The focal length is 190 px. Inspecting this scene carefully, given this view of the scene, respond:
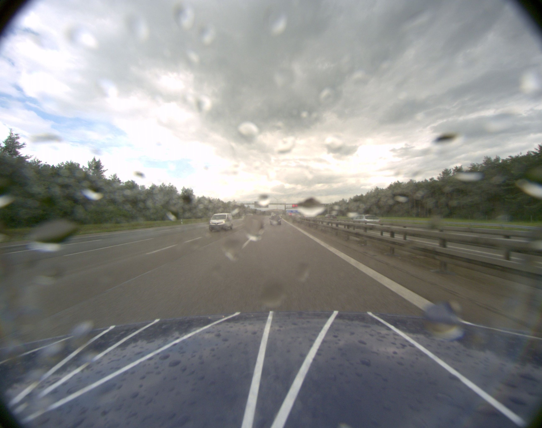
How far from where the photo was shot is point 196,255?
8.04 m

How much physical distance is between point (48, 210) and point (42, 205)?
1.17 m

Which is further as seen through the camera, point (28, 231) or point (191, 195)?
point (191, 195)

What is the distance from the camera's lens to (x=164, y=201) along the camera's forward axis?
59.6 m

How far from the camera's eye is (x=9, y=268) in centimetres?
698

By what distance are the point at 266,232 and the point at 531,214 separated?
57017 mm

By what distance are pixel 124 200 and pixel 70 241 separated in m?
36.3

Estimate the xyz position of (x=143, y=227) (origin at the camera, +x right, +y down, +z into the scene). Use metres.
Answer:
(-20.03, 1.73, 29.55)

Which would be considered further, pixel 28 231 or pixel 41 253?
pixel 28 231

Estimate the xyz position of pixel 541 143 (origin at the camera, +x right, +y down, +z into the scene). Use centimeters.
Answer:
(4886, -1309, 3447)

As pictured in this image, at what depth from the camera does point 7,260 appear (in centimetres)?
826

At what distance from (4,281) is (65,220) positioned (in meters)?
30.5

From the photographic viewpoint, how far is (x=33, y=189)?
23813mm

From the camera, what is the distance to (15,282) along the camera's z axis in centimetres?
527

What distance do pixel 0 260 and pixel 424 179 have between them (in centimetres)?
8964

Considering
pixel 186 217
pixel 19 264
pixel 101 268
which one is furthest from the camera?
pixel 186 217

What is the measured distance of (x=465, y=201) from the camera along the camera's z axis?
44299 mm

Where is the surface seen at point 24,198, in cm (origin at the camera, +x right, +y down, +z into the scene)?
(-2780, -198, 2140)

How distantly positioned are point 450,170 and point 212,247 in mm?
71065

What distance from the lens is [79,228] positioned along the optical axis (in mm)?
24632

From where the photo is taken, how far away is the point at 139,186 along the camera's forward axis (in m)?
56.2

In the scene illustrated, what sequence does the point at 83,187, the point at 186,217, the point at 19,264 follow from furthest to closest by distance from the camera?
1. the point at 186,217
2. the point at 83,187
3. the point at 19,264

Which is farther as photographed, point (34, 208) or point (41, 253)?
point (34, 208)
